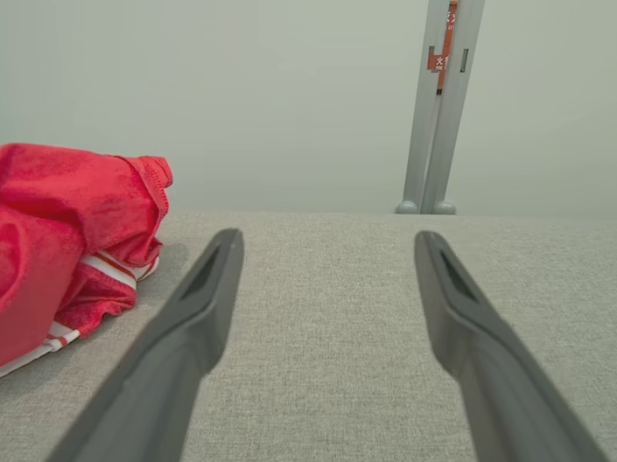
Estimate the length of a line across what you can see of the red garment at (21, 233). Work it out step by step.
Actual size ≈ 13.1 cm
Edges: (8, 362), (30, 144)
Size in pixels = √((30 - 8)² + (362 - 144)²) = 219 px
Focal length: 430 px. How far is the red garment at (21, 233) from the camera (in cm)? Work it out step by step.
Distance = focal length · actual size / size in pixels = 430 · 13.1 / 219 = 25.7 cm
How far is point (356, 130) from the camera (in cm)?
70.0
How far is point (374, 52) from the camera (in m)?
0.643
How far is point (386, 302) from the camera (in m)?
0.313
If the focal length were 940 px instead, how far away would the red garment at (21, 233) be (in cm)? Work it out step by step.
Distance = focal length · actual size / size in pixels = 940 · 13.1 / 219 = 56.2 cm
